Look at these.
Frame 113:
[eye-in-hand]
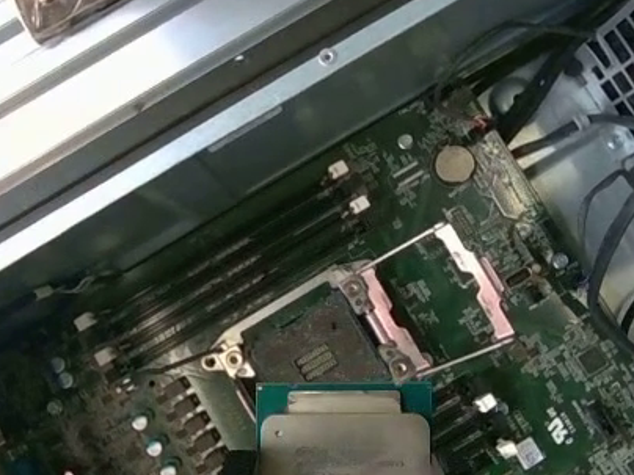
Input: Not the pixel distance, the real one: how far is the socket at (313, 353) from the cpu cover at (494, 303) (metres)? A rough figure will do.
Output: 0.10
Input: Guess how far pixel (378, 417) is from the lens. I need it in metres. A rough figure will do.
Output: 0.16
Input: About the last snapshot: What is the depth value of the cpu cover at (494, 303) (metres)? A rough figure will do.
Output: 0.32
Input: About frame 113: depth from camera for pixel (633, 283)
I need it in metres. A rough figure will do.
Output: 0.33
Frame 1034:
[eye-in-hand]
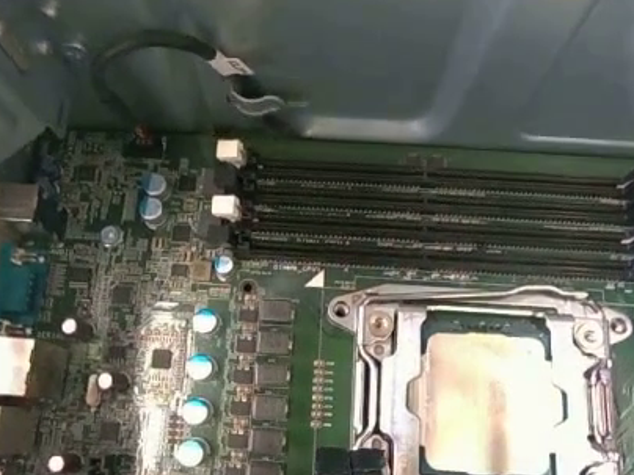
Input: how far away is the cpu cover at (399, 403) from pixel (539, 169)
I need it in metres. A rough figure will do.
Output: 0.10
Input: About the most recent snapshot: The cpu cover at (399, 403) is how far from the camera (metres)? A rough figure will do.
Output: 0.20
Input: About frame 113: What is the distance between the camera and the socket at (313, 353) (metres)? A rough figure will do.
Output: 0.32
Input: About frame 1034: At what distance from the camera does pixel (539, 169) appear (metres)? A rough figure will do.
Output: 0.23
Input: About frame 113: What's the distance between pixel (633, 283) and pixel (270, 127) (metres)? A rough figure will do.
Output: 0.22
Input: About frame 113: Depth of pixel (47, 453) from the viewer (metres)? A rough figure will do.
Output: 0.32
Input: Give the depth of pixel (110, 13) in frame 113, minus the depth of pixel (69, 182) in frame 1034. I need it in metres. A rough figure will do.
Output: 0.13
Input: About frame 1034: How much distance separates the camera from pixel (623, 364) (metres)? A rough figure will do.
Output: 0.21
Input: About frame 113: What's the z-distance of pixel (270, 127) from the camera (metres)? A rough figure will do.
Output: 0.24
